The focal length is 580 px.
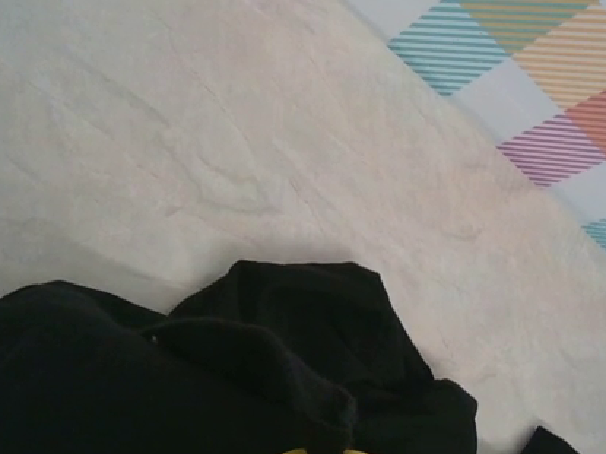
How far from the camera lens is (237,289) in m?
0.352

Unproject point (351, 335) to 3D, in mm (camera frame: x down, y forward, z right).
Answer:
(74, 388, 33)

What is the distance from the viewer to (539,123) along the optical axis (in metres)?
0.597

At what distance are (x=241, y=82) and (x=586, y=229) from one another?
0.492 metres

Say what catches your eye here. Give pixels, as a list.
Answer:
- black cloth (345, 426)

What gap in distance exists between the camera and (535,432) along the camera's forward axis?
1.675 feet

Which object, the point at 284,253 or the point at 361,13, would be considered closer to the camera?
the point at 284,253

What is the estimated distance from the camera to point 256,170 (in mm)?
421

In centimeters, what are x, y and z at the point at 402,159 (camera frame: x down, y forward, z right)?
(-6.1, 52.4, 9.1)

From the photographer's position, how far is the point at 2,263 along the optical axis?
302mm

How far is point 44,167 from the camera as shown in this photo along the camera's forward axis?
0.331 metres

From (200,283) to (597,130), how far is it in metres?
0.450

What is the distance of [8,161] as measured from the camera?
0.321 meters

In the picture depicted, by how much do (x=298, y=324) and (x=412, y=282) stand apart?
0.148 meters

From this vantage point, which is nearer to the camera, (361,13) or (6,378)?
(6,378)

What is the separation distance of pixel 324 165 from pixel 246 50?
0.351 feet

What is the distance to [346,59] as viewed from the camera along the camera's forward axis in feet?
1.715

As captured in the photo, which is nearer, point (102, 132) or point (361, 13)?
point (102, 132)
